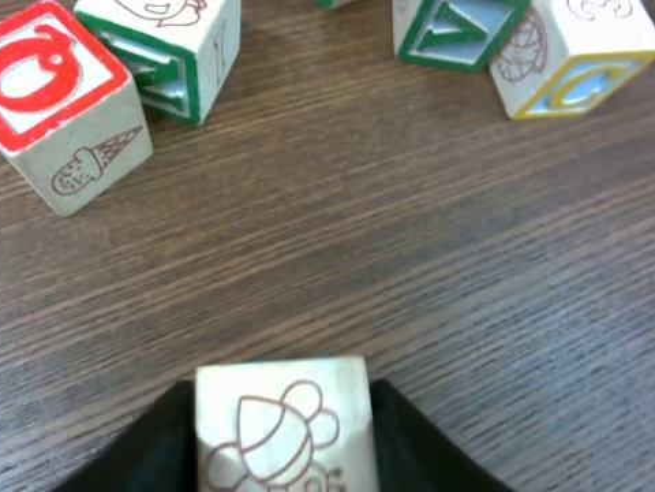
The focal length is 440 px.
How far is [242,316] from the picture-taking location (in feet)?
0.362

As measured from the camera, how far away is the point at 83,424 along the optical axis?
0.308 feet

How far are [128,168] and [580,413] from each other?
136mm

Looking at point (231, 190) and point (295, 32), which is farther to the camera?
point (295, 32)

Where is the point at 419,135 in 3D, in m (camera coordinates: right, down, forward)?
(0.028, -0.034, 0.142)

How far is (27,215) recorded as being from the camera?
0.107 metres

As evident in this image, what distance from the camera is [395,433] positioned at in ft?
0.240

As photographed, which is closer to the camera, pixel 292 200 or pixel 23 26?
pixel 23 26

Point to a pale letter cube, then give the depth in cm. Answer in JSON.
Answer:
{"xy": [284, 409], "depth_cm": 7.6}

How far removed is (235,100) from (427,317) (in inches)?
3.33

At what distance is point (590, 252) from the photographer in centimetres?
14.0

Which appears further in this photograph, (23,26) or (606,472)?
(606,472)

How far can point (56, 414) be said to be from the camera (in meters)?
0.093

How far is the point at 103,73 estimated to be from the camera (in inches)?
3.59

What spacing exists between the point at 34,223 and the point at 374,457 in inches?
3.86

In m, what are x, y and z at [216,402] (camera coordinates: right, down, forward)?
(-0.019, 0.027, 0.075)

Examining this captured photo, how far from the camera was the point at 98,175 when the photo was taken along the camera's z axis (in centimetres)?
10.7

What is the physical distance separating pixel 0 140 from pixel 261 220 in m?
0.062
